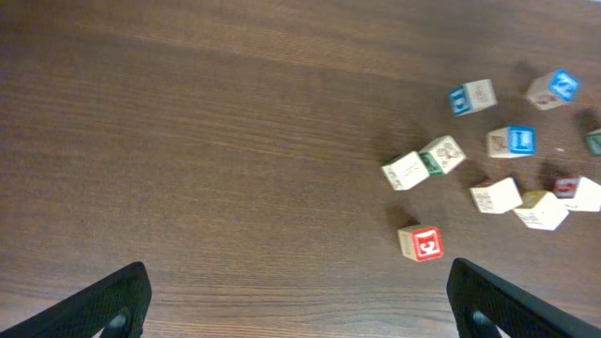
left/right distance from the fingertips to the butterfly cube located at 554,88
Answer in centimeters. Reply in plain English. Centering the tool tip on the butterfly cube located at 554,88 calls for a sideways translation of 28.6 cm to the right.
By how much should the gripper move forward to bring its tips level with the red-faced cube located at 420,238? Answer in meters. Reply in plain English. The forward offset of the red-faced cube located at 420,238 from the gripper's fingertips along the tool axis is 0.174 m.
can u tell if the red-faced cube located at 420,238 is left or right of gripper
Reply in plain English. In this image, the red-faced cube located at 420,238 sits on the gripper's right.
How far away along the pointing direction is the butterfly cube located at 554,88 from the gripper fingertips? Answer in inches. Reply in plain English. The along-axis distance from the fingertips to the butterfly cube located at 554,88 works out to 10.9 in.
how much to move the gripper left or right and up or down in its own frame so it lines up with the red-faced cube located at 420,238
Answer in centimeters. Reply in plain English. To center the red-faced cube located at 420,238 on the tool axis, the gripper moves 12.0 cm to the right and 12.4 cm down.
